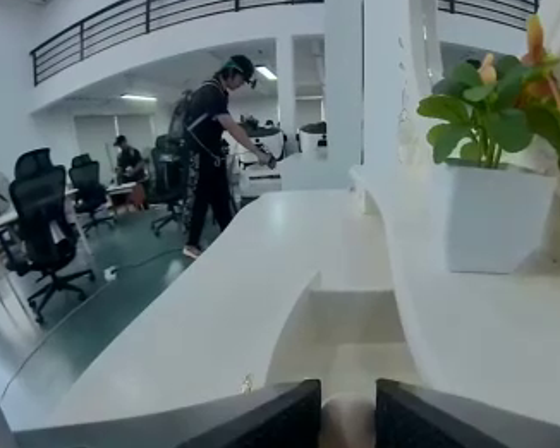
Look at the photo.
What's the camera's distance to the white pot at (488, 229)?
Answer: 11.6cm
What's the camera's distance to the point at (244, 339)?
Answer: 25.1cm
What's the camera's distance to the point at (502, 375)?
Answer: 6.9cm
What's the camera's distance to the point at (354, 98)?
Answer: 166.7cm
